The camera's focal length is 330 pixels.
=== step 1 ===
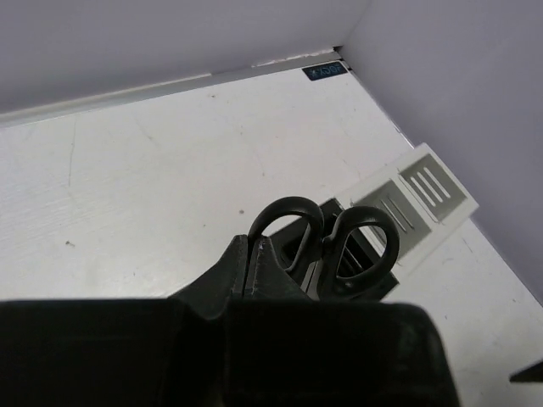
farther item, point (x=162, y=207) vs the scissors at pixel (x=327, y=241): point (x=162, y=207)
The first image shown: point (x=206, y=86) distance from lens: 538 mm
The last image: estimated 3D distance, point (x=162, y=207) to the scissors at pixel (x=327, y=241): 312 mm
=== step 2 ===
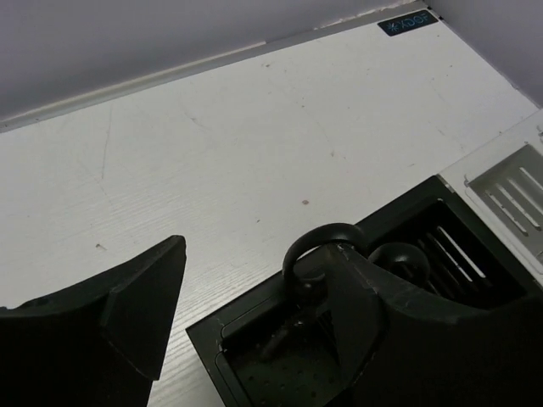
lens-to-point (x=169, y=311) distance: 126 mm
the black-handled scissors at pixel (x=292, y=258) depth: 163 mm
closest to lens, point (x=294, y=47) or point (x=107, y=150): point (x=107, y=150)
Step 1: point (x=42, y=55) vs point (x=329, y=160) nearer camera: point (x=42, y=55)
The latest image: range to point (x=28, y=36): 325 mm
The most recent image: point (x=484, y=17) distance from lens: 532 mm
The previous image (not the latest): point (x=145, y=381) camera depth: 30 mm
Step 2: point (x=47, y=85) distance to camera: 372 mm
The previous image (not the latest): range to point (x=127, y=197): 408 mm
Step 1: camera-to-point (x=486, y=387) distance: 453 mm
